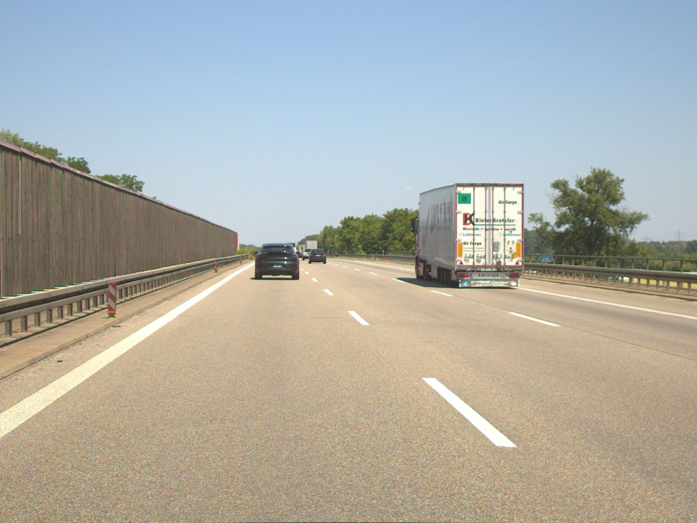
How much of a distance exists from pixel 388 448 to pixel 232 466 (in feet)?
4.92

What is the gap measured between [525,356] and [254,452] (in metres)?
10.2

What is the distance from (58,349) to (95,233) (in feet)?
64.0

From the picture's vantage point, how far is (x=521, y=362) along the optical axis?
19.7 metres

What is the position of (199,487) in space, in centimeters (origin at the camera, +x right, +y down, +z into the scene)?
(-93, 141, 938)

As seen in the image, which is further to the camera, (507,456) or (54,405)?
(54,405)

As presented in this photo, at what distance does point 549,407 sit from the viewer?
561 inches

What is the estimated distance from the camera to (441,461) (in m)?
10.7

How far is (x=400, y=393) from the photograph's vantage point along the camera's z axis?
1544 cm

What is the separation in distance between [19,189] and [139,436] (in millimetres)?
17309

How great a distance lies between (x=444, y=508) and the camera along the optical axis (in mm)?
8824

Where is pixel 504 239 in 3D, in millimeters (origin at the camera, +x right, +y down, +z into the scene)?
(5769, -815, 55317)

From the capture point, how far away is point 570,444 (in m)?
11.6

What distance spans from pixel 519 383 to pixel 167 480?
7639 millimetres

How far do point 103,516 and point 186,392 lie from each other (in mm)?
7045

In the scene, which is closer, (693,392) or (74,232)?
(693,392)

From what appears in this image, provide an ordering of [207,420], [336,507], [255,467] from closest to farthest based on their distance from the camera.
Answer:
[336,507], [255,467], [207,420]

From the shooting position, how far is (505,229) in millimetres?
55293

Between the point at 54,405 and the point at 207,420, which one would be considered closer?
the point at 207,420

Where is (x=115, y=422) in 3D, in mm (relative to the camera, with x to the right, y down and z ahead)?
(-1996, 1373, 12770)

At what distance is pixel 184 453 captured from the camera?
10916 mm

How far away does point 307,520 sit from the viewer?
27.6ft

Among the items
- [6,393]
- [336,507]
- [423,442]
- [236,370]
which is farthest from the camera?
[236,370]
